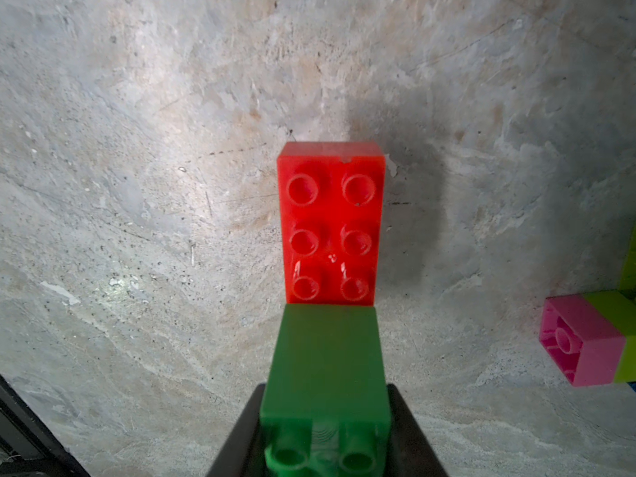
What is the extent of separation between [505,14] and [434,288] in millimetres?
126

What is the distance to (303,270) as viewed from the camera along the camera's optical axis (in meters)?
0.104

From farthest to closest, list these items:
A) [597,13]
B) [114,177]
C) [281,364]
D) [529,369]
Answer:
[529,369]
[114,177]
[597,13]
[281,364]

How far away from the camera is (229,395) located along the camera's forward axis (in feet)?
0.745

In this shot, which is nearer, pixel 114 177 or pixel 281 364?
pixel 281 364

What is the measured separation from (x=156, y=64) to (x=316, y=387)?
0.136m

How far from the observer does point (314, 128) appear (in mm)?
140

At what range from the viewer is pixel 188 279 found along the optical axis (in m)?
0.181

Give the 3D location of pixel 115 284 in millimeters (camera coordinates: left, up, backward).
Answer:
(121, -26, -184)

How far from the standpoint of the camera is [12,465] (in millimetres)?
271

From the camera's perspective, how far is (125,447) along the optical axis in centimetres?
26.2

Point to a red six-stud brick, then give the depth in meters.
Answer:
[330,222], 0.098 meters

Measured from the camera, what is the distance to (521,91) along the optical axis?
0.131m

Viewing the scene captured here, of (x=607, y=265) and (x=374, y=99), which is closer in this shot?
(x=374, y=99)

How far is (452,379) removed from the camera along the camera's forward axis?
0.214 metres

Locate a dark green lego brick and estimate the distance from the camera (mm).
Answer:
(326,373), 87 mm

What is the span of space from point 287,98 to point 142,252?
0.377 ft

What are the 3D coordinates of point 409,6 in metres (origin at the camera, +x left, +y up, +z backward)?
(-0.036, 0.086, -0.118)

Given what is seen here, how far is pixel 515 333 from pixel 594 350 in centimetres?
4.1
